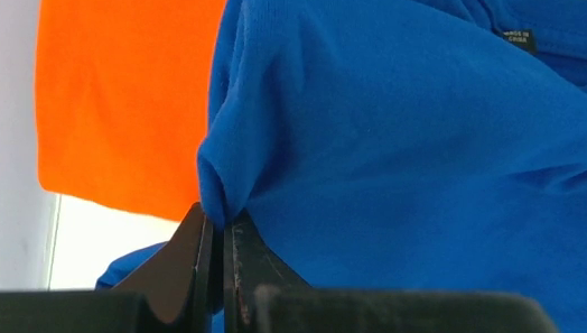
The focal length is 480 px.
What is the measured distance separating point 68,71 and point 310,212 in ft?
0.779

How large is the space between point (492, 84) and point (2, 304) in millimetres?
139

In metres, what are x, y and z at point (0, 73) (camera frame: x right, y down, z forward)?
(-0.261, -0.083, 0.396)

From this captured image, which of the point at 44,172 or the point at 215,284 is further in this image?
the point at 44,172

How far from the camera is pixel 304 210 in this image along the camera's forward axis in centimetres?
15.1

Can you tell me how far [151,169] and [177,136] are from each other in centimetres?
3.0

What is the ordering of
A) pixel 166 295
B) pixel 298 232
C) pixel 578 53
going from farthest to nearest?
pixel 578 53, pixel 298 232, pixel 166 295

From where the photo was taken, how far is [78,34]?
12.04 inches

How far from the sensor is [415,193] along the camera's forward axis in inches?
6.57

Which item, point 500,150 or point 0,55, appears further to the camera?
point 0,55

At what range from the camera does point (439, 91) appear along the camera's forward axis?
5.45 inches

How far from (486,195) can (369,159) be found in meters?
0.060

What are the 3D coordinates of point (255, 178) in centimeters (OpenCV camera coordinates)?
(-1.0, 0.3, 13.1)

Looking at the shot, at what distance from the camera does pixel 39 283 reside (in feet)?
1.485

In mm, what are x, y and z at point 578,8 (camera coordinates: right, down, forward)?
(111, -62, 205)

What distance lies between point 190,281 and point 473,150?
0.347 feet

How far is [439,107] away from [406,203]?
0.132 ft

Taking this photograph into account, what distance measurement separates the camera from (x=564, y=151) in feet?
0.563

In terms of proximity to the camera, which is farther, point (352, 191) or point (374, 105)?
point (352, 191)

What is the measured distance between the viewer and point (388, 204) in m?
0.165

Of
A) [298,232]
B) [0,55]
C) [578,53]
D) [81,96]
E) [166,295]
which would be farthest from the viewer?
[0,55]

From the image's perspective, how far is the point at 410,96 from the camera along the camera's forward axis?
13.6 cm

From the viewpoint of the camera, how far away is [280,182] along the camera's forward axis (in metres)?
0.140
